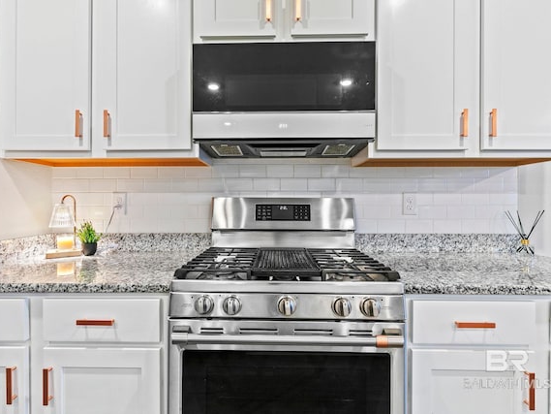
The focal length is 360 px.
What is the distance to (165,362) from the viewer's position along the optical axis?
1283mm

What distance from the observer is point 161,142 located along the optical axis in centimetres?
165

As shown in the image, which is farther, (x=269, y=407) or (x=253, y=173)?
(x=253, y=173)

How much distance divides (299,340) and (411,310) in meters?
0.41

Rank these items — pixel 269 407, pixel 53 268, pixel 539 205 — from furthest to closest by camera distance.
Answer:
pixel 539 205 > pixel 53 268 > pixel 269 407

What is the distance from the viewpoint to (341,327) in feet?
4.07

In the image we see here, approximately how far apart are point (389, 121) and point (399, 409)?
1.16 metres

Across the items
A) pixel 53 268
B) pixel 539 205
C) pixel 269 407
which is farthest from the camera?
pixel 539 205

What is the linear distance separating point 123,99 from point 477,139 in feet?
5.36

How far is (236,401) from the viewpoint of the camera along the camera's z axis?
127 centimetres

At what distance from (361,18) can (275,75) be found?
462mm

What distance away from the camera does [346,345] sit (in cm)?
123

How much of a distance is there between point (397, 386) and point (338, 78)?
48.8 inches

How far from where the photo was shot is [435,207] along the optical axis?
199 cm

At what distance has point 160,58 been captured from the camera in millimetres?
1631

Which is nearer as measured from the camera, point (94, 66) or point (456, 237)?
point (94, 66)

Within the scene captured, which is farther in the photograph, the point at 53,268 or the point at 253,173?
the point at 253,173

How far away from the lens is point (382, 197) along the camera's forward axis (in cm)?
200

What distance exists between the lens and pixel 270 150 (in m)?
1.83

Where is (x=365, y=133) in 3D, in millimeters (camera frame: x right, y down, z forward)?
(397, -325, 1578)

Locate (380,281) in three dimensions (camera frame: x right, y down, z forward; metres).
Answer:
(0.37, 0.26, 1.26)

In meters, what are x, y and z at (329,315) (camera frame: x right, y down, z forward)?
(0.19, 0.38, 1.24)

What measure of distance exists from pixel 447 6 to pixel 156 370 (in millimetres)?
1932
